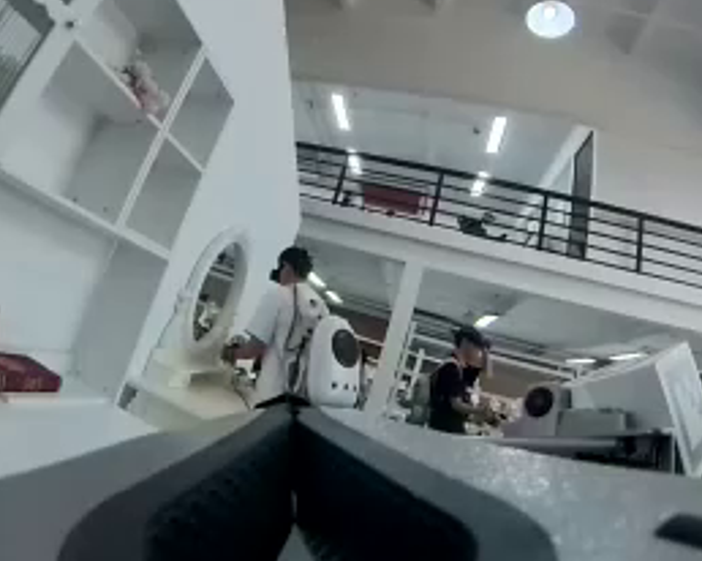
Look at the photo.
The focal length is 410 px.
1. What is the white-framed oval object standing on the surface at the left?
A mirror
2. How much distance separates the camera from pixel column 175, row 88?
1.04 m
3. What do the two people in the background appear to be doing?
Working with objects at furniture surfaces
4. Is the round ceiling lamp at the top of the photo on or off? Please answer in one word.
On
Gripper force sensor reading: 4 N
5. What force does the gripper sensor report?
The gripper sensor reports a force of 4 N.
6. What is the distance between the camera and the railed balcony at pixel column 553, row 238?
5.09 m
